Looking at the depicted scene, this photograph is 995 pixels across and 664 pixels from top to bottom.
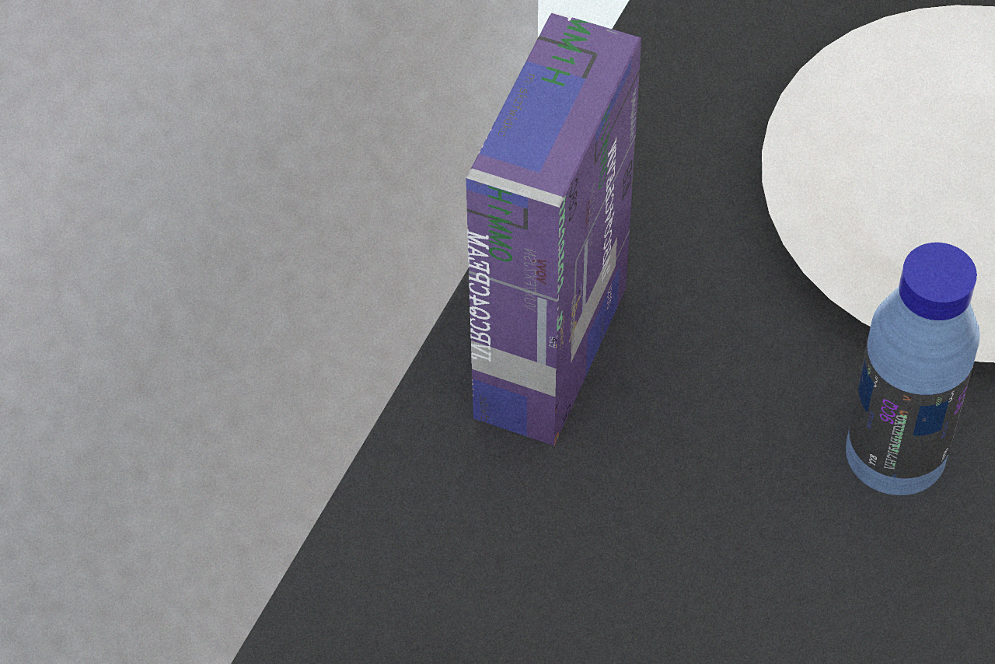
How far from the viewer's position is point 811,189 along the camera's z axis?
118.7 centimetres

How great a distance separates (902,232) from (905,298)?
183 mm

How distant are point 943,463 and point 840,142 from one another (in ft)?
0.618

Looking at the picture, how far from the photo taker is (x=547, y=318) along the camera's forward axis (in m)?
1.037

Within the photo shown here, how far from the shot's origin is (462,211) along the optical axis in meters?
1.952

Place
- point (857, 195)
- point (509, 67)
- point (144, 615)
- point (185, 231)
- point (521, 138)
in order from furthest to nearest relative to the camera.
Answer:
point (509, 67) > point (144, 615) > point (185, 231) > point (857, 195) > point (521, 138)

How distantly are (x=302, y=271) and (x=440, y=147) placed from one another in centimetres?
22.3

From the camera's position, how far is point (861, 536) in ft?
3.587

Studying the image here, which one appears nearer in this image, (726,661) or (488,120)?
(726,661)

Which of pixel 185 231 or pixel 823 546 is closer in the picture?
pixel 823 546

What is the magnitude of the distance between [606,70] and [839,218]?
217mm

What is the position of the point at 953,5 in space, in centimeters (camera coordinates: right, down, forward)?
(23.0, -16.5, 124.3)

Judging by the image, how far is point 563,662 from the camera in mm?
1060

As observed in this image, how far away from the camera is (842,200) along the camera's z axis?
1.189 metres

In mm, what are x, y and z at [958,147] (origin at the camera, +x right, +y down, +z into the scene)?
(227, -91, 1210)

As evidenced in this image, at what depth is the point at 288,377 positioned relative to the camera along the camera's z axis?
1710 mm

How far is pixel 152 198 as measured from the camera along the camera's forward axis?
4.538 ft

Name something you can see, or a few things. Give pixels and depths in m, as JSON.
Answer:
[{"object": "box", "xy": [551, 225], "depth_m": 0.982}]
